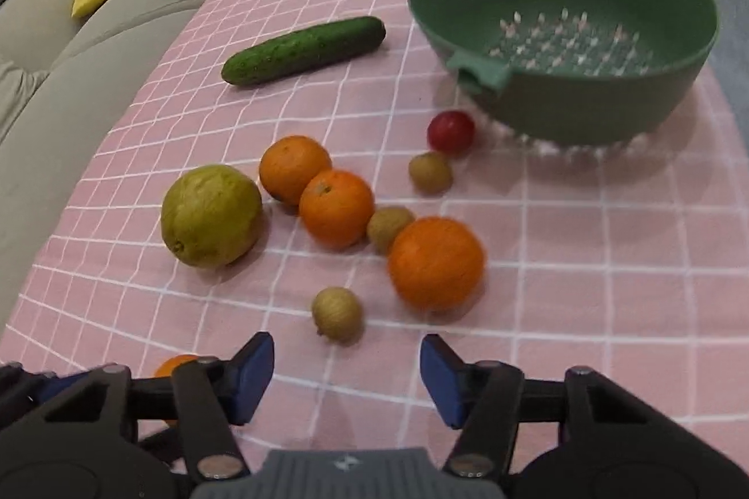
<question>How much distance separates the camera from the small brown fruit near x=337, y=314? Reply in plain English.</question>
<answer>Looking through the camera, the small brown fruit near x=337, y=314 is about 21.2 cm away.</answer>
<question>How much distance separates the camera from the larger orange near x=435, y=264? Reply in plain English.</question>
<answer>Looking through the camera, the larger orange near x=435, y=264 is about 18.8 cm away.</answer>
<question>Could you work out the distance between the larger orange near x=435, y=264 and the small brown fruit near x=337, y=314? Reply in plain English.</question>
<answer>The larger orange near x=435, y=264 and the small brown fruit near x=337, y=314 sit about 5.7 cm from each other.</answer>
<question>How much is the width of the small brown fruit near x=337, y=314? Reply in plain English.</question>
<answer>From the image, the width of the small brown fruit near x=337, y=314 is estimated at 2.7 cm.</answer>
